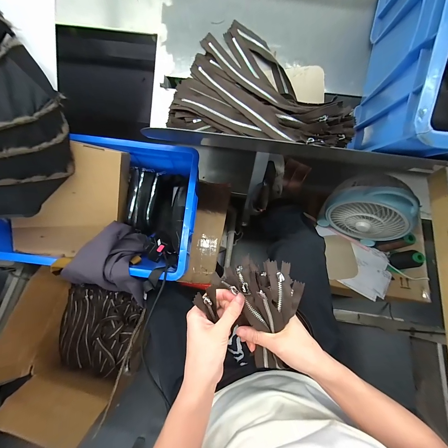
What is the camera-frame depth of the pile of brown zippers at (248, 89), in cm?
42.4
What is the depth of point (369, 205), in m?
0.527
